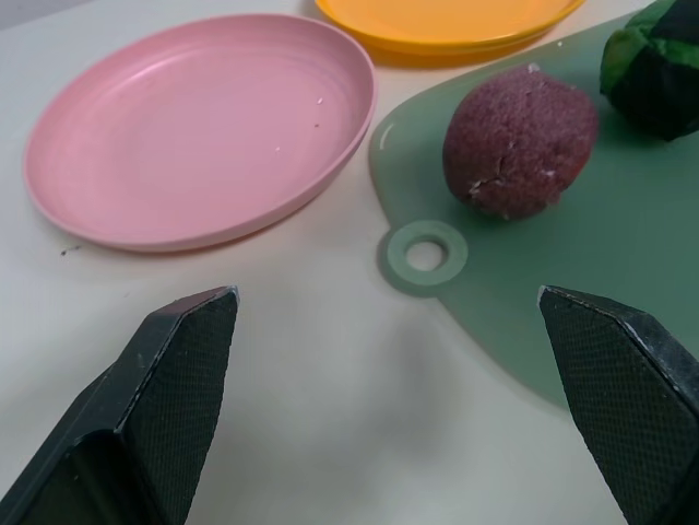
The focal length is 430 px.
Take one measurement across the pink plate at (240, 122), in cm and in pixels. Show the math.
Physical size ≈ 19.1 cm
Edges: (27, 183), (376, 84)
Apparent size = √((376 - 27)² + (183 - 84)²) = 363 px
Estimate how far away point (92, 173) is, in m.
0.243
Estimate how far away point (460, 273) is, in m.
0.184
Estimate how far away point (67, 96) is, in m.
0.263
